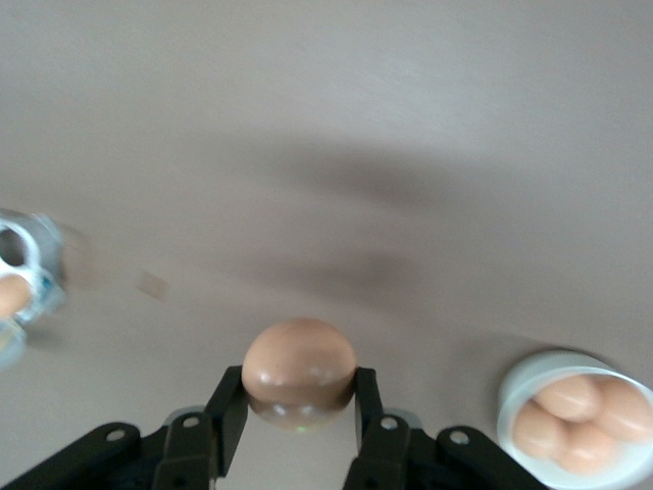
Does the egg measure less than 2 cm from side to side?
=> no
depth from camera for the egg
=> Approximately 13.7 cm.
